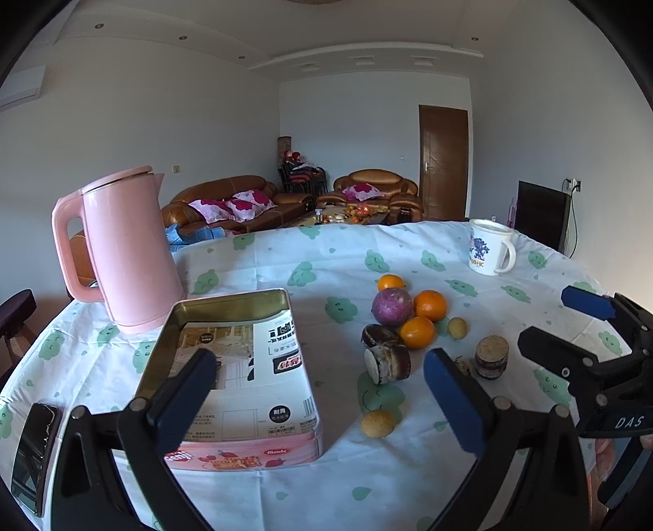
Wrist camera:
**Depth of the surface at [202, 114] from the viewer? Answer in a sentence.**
The surface at [202, 114] has a depth from the camera of 247.0 cm.

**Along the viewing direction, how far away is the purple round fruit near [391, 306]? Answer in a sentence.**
From the lens, the purple round fruit near [391, 306] is about 27.9 cm away.

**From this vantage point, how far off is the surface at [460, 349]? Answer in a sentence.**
Seen from the camera, the surface at [460, 349] lies at a depth of 25.1 cm.

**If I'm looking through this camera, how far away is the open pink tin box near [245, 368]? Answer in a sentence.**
Measured from the camera, the open pink tin box near [245, 368] is 24.4 cm away.

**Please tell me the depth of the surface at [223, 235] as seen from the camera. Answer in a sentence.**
The distance between the lens and the surface at [223, 235] is 154.3 cm.

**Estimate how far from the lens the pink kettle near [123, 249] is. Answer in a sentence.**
The depth at the pink kettle near [123, 249] is 25.7 cm.

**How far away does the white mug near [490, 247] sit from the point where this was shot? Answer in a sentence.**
From where the picture was taken, the white mug near [490, 247] is about 39.3 cm away.

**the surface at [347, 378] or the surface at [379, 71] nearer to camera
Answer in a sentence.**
Of the surface at [347, 378] and the surface at [379, 71], nearest the camera position is the surface at [347, 378].

